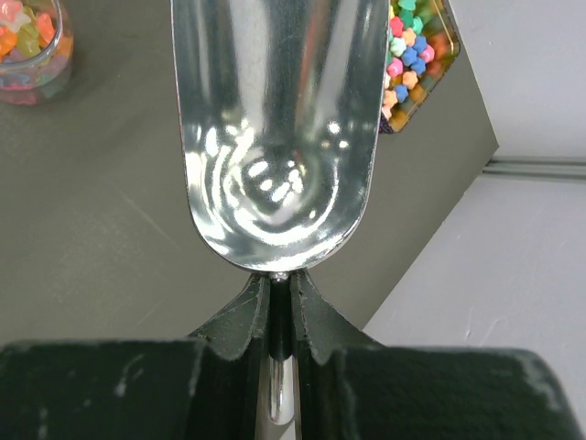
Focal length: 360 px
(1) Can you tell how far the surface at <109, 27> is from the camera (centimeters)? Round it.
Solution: 31 centimeters
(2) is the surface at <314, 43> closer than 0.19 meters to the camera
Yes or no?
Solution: yes
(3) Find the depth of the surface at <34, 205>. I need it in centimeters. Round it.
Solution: 30 centimeters
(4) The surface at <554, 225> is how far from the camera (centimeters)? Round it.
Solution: 53 centimeters
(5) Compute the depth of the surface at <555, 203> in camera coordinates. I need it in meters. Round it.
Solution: 0.56 meters
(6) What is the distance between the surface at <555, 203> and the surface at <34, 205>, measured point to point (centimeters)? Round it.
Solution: 68 centimeters
